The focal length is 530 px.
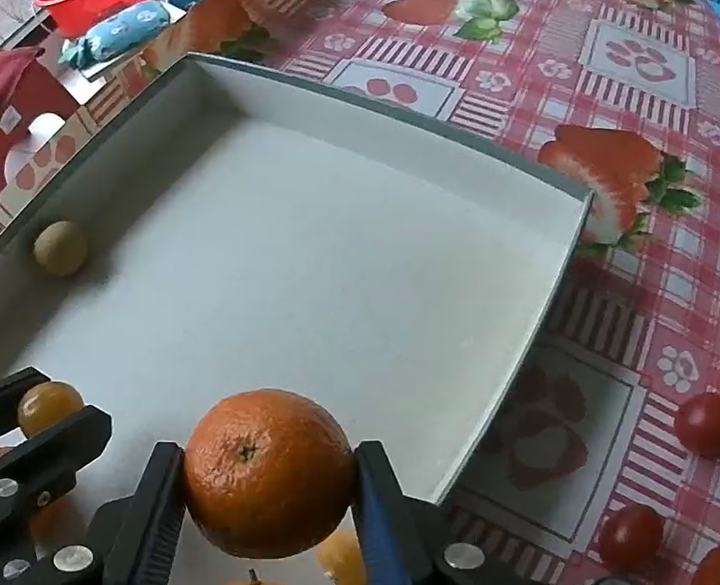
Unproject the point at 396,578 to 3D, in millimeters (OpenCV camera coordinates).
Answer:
(7, 44, 73)

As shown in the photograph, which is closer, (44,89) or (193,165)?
(193,165)

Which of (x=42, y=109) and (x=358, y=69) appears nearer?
(x=358, y=69)

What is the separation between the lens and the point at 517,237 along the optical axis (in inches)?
8.39

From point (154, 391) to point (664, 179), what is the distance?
0.836 ft

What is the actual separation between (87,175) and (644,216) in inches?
10.43

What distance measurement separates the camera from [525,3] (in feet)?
1.041

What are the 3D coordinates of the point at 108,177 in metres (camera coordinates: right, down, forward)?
(-0.124, -0.060, 0.240)

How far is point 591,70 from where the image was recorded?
27.5cm

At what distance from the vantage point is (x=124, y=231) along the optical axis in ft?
0.768

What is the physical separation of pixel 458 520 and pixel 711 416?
98mm

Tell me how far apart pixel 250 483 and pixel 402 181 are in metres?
0.168

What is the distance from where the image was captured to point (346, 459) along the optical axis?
0.350 feet

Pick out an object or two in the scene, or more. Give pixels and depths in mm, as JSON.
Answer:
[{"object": "large orange", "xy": [267, 471], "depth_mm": 97}]

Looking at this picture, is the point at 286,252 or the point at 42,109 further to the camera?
the point at 42,109

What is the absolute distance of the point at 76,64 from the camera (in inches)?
39.25

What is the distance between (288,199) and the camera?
23.5 centimetres
